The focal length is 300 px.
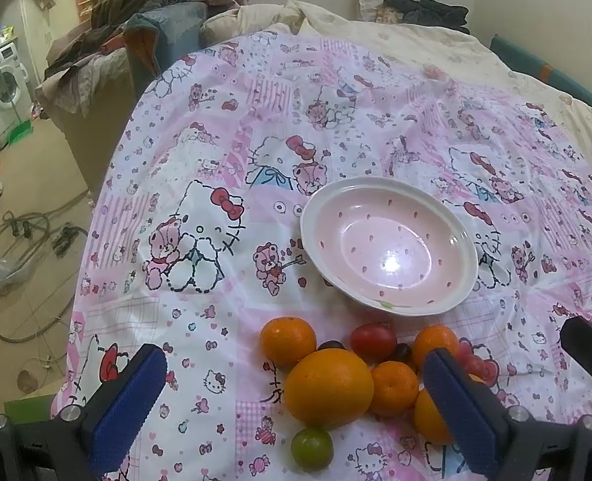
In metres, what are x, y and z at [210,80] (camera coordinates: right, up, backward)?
(-0.149, 0.284, -0.470)

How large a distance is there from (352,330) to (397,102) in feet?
1.557

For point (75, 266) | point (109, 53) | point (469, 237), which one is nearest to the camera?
point (469, 237)

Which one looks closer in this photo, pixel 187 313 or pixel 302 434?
pixel 302 434

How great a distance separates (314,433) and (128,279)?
0.732ft

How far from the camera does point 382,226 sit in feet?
1.153

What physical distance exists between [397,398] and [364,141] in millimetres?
362

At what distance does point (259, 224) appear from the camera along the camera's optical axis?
1.022ft

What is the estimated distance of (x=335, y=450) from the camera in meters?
0.183

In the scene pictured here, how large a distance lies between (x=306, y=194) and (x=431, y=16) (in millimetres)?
1473

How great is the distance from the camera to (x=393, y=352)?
0.235 metres

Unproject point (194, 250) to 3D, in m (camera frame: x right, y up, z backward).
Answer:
(-0.096, -0.008, -0.277)

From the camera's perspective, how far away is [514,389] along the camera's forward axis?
204 mm

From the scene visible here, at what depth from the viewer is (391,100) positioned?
53.7 centimetres

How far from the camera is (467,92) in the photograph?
0.683 m

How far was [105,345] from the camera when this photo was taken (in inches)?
9.00

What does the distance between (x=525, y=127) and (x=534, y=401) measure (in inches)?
28.68

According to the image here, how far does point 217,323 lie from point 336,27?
0.948 m

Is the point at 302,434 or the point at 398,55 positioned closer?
the point at 302,434

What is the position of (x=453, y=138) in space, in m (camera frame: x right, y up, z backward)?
(0.296, 0.198, -0.500)

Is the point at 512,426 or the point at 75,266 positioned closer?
the point at 512,426

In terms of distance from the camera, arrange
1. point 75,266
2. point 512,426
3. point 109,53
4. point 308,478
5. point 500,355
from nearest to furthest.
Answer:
point 512,426 → point 308,478 → point 500,355 → point 109,53 → point 75,266

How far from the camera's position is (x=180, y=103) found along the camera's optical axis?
431 millimetres
